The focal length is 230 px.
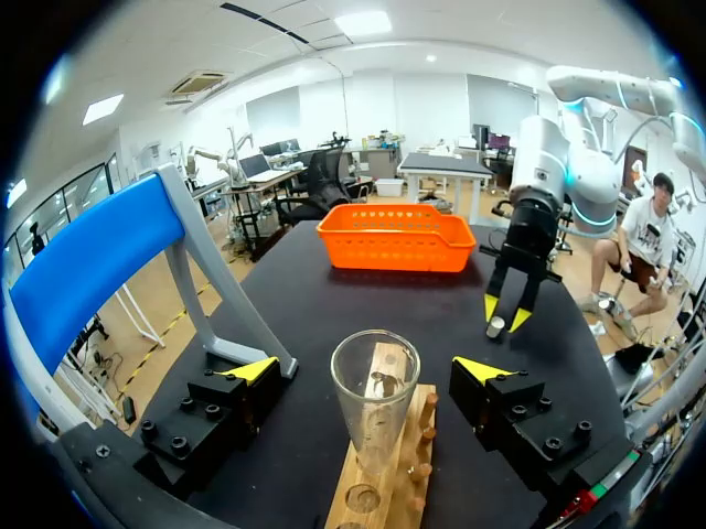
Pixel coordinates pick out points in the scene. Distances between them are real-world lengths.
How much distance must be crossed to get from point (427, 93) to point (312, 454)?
17.547ft

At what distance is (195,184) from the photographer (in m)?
3.737

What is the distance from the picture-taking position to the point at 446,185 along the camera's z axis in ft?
12.537

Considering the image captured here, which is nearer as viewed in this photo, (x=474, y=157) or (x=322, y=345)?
(x=322, y=345)

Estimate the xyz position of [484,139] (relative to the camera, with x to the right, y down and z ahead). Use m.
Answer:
(2.481, -2.795, 3.733)

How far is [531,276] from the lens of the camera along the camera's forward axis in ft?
0.867

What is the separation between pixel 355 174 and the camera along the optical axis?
3.738 metres

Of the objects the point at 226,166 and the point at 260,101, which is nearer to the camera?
the point at 226,166

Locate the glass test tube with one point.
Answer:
(375, 398)

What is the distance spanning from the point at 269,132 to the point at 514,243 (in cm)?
623.0

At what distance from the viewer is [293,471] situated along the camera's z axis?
168 millimetres

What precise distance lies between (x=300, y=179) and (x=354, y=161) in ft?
4.478

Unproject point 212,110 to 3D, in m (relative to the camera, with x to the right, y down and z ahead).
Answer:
(-3.536, -3.863, 3.570)

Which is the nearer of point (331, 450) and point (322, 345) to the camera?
point (331, 450)

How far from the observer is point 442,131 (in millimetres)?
4003

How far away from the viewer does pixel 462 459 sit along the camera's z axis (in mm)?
166

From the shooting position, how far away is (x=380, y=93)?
3755 millimetres

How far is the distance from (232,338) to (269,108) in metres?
6.192
